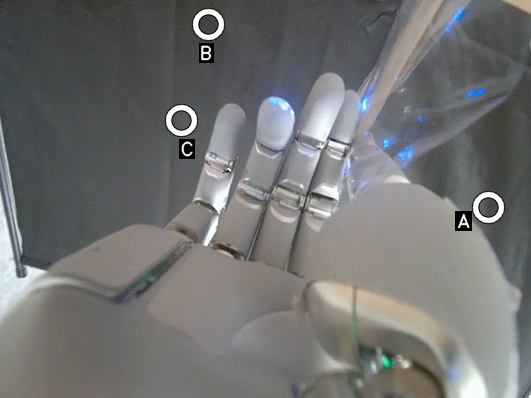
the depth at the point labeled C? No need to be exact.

Somewhere near 22 inches.

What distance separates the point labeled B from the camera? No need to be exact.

The camera is 19 inches from the point labeled B.

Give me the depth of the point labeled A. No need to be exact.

Roughly 21 inches from the viewpoint.

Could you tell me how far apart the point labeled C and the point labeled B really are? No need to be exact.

About 7 inches.

